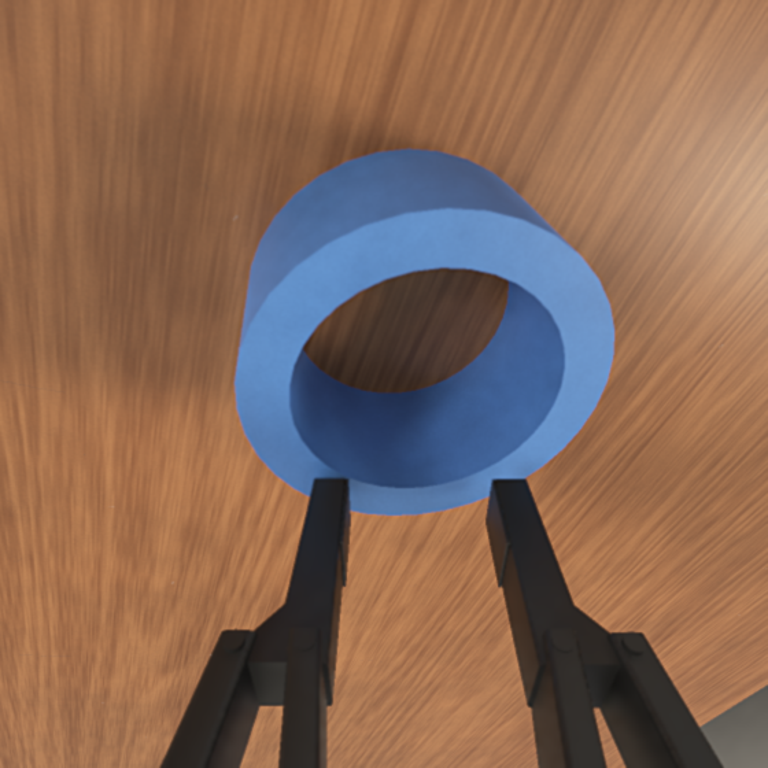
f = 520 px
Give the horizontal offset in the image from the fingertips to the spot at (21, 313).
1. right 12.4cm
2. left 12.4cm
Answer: 2
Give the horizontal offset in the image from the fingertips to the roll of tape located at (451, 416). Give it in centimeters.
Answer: Right 1.3cm.
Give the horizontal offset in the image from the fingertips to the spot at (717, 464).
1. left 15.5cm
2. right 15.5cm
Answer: 2
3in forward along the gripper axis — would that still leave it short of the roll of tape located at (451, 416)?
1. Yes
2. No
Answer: 2
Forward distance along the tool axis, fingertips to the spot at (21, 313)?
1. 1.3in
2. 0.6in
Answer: 1
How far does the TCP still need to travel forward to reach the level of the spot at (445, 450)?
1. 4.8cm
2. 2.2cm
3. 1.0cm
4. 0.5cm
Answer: 2
